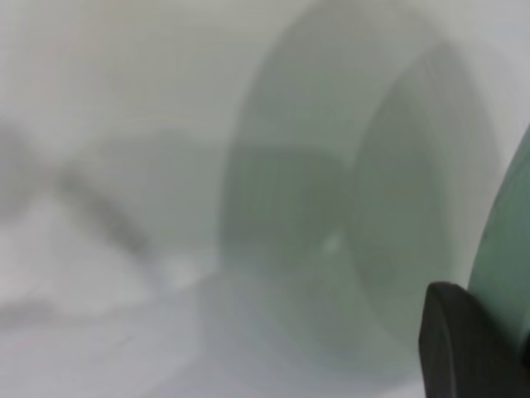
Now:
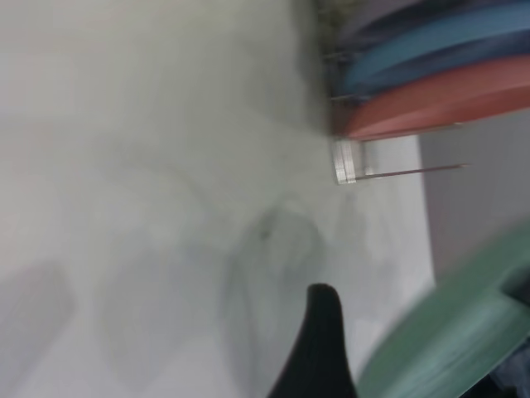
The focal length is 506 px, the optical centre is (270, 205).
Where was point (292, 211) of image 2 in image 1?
out of view
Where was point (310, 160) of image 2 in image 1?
out of view
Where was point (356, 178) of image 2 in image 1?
out of view
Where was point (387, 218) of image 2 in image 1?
out of view
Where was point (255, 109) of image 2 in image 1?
out of view
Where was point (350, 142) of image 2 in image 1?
out of view
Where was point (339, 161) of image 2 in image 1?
out of view
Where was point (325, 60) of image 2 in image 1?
out of view
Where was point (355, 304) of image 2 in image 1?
out of view
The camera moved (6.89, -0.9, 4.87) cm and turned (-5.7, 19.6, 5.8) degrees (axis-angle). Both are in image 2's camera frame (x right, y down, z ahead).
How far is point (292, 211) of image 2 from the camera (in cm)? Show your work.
Same point in image 1: out of view, so can't triangulate
Depth ≈ 35.3 cm
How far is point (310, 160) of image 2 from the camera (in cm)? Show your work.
Same point in image 1: out of view, so can't triangulate
Depth ≈ 38.5 cm
